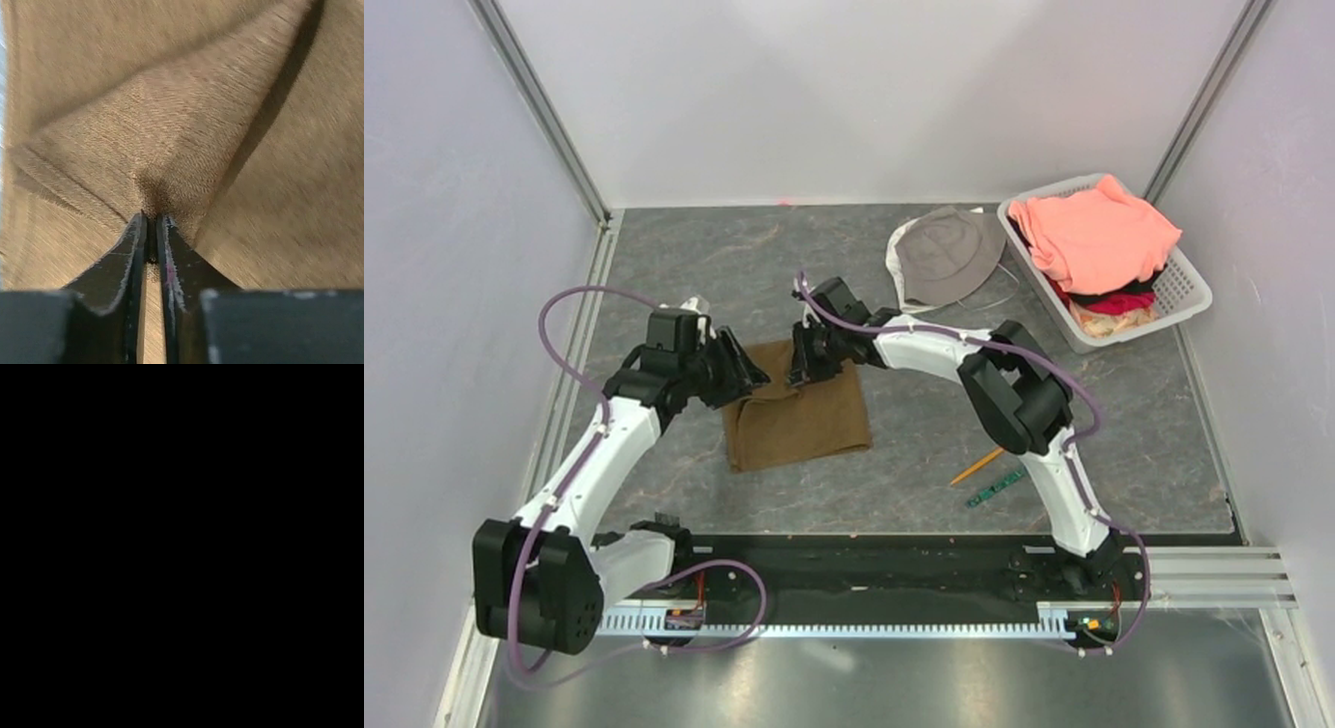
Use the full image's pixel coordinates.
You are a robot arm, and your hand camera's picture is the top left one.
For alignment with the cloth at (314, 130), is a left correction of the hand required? no
